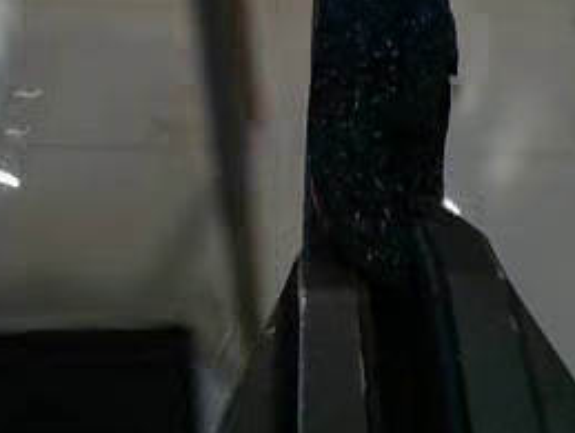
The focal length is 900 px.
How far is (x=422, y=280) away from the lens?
90 mm

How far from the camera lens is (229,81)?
94.9 cm

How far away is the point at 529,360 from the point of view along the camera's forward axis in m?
0.08

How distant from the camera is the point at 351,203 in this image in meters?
0.10

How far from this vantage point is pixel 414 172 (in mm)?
102

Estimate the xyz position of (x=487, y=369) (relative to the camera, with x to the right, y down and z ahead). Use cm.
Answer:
(1.7, 1.3, 7.8)

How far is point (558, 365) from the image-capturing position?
8.0cm

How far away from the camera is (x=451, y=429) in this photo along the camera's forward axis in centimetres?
7.5

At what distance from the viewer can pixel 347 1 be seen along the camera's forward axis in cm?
11.3

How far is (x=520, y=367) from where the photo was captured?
79mm

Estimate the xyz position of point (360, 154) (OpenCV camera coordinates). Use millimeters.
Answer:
(9, -7, 104)
